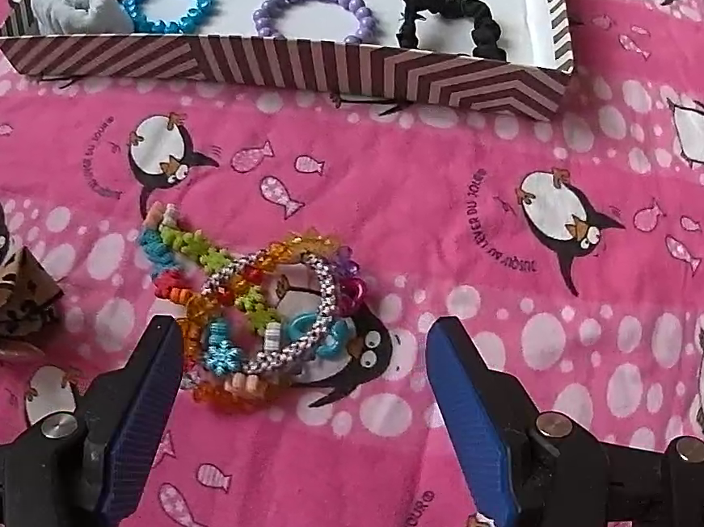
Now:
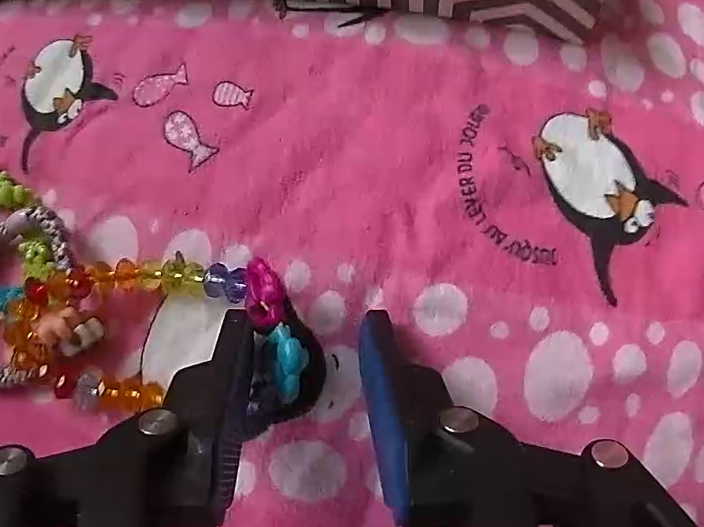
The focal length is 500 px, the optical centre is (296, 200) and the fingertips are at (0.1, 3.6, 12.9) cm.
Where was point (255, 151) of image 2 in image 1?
[332, 205]
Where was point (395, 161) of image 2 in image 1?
[427, 208]
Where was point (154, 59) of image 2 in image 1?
[244, 136]
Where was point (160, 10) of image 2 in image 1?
[241, 96]
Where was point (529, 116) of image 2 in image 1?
[513, 175]
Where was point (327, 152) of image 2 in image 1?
[382, 204]
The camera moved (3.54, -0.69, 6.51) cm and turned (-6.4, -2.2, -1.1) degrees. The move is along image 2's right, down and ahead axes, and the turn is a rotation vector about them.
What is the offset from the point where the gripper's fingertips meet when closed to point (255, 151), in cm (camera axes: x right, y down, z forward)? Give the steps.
Match in image 1: (332, 205)
Lens distortion: small
With the camera's turn undone = (332, 205) rotated by (6.4, 2.2, 1.1) degrees = (352, 150)
Shift in x = 352 - 255 = 97 px
Pixels from centre = 352 - 296 = 56 px
Depth = (focal length * move right - pixels from centre * move ahead) / shift = (500 * 3.54 - 56 * 6.51) / 97 = (1770 - 364.56) / 97 = 1405.44 / 97 = 14.5 cm
Right of the camera = (x - centre x) * depth / focal length = (255 - 296) * 14.5 / 500 = -1.2 cm
Down from the camera = (y - centre y) * depth / focal length = (151 - 200) * 14.5 / 500 = -1.4 cm
Offset = (right, down, depth) - fingertips = (-1.2, -1.4, 14.5) - (0.1, 3.6, 12.9) = (-1.3, -5.0, 1.6) cm
Between the fingers? no
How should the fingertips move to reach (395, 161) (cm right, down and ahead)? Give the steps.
Match in image 1: (427, 208)
Lens distortion: small
With the camera's turn undone = (427, 208) rotated by (6.4, 2.2, 1.1) degrees = (449, 155)
Shift in x = 449 - 395 = 54 px
Pixels from centre = 449 - 296 = 153 px
Depth = (focal length * move right - pixels from centre * move ahead) / shift = (500 * 3.54 - 153 * 6.51) / 54 = (1770 - 996.03) / 54 = 773.97 / 54 = 14.3 cm
Right of the camera = (x - centre x) * depth / focal length = (395 - 296) * 14.3 / 500 = 2.8 cm
Down from the camera = (y - centre y) * depth / focal length = (161 - 200) * 14.3 / 500 = -1.1 cm
Offset = (right, down, depth) - fingertips = (2.8, -1.1, 14.3) - (0.1, 3.6, 12.9) = (2.7, -4.7, 1.4) cm
Between the fingers? no
